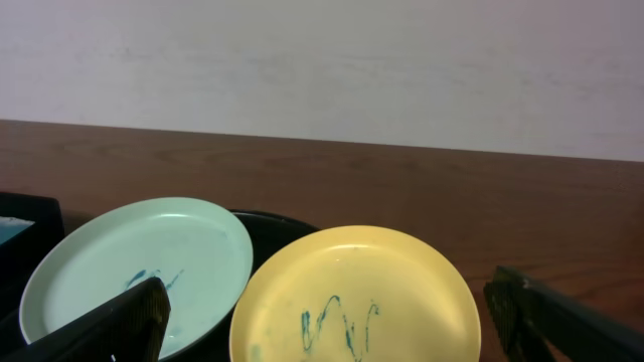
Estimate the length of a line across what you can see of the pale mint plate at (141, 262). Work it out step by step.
Physical size ≈ 17.9 cm
Edge pixels: (41, 261), (244, 286)
Size in the image = √((244 - 41)² + (286 - 261)²) = 205 px
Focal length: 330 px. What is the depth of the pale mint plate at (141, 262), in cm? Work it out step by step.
Distance = focal length × physical size / size in the image = 330 × 17.9 / 205 = 28.8 cm
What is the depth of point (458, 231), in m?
0.388
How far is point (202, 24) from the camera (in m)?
0.538
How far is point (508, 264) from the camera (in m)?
0.342
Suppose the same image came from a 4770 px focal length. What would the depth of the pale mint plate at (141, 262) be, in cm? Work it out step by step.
Distance = focal length × physical size / size in the image = 4770 × 17.9 / 205 = 416.5 cm
